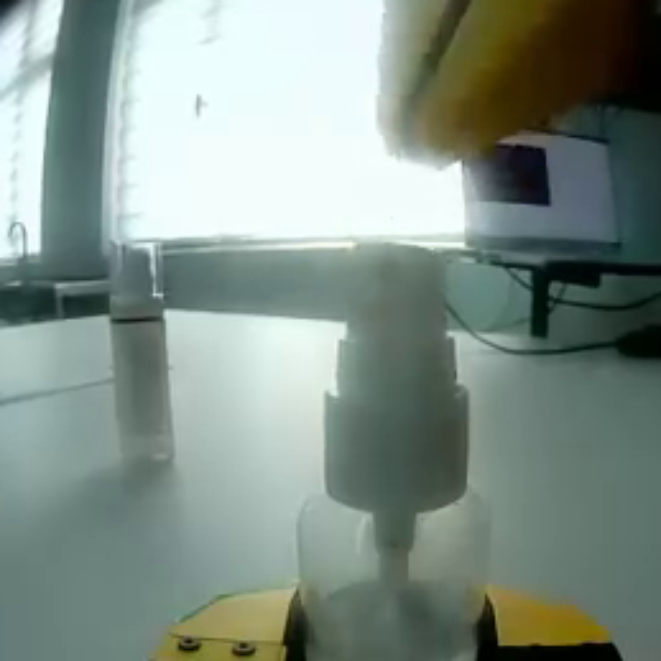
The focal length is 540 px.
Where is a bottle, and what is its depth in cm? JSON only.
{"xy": [394, 534], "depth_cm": 8.0}
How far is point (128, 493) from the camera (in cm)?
23.9
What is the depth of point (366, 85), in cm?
139.8
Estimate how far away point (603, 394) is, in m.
0.435
